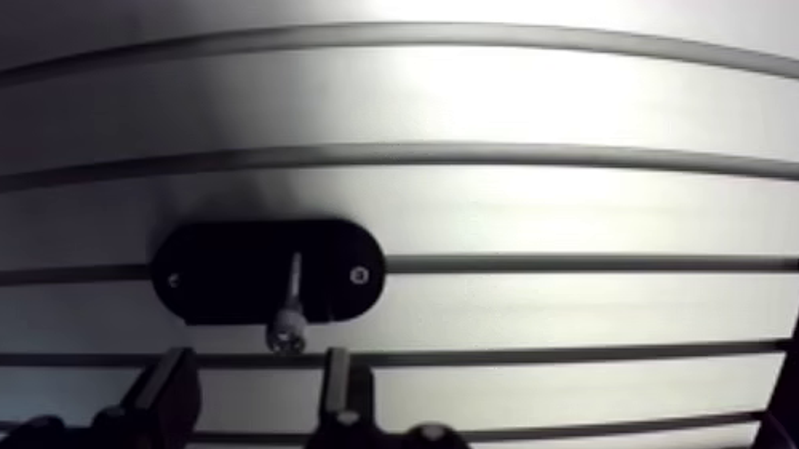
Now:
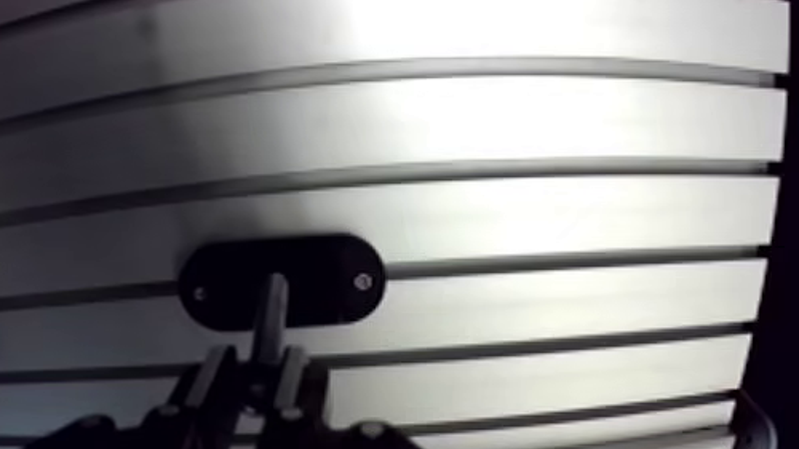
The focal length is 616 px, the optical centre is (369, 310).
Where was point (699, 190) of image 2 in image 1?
[742, 193]
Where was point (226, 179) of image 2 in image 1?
[210, 152]
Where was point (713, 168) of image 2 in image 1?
[758, 170]
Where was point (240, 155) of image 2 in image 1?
[227, 125]
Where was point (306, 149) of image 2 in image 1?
[302, 121]
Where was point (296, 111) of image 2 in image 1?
[293, 76]
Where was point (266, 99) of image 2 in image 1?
[257, 62]
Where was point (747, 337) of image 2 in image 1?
[780, 357]
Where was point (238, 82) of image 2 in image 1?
[232, 40]
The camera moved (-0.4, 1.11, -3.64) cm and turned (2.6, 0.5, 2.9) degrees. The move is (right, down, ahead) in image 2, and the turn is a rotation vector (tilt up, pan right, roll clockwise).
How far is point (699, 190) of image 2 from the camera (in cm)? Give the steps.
Match in image 1: (742, 193)
Lens distortion: too large to triangulate
Estimated depth: about 28.9 cm
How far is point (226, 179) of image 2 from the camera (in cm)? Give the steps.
Match in image 1: (210, 152)
Lens distortion: too large to triangulate
Estimated depth: about 29.1 cm
